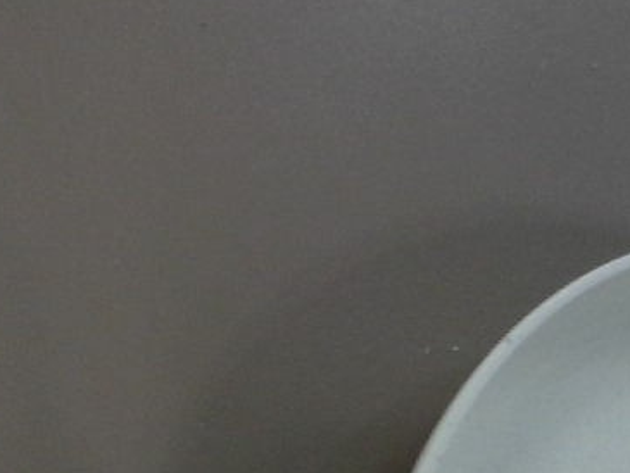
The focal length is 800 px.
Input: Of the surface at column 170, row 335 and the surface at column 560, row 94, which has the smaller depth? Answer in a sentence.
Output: It looks like the surface at column 170, row 335 is nearer.
